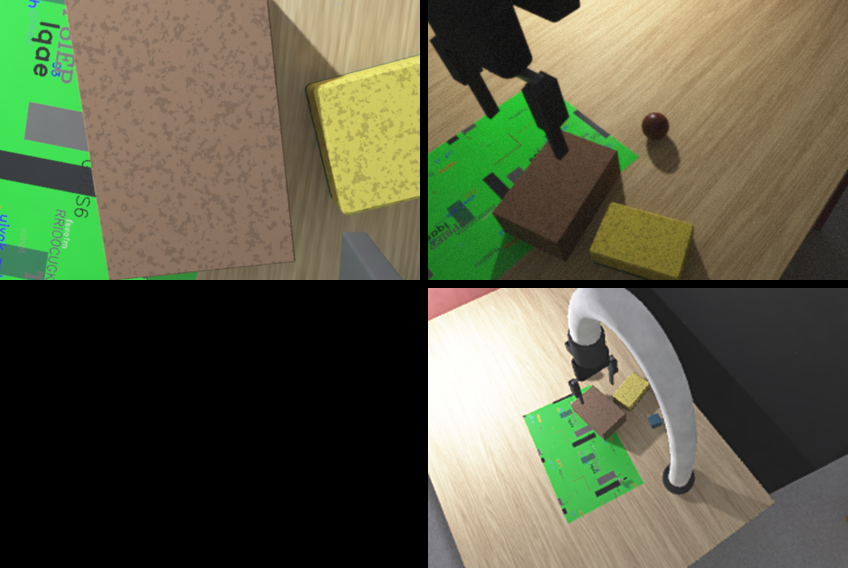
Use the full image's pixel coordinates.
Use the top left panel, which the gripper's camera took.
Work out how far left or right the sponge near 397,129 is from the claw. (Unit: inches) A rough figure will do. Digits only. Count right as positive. 4
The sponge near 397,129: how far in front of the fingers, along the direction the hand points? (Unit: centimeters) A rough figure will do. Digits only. 13
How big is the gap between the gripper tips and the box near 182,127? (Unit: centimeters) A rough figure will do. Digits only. 11
